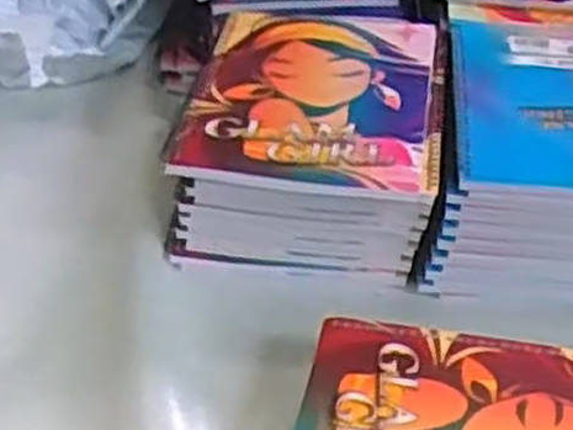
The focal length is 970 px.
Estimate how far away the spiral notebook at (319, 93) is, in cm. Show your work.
Edges: (181, 114), (439, 132)
True size ≈ 16.6 cm
Size in pixels = √((439 - 181)² + (132 - 114)²) = 259 px
Depth = focal length × true size / size in pixels = 970 × 16.6 / 259 = 62.2 cm
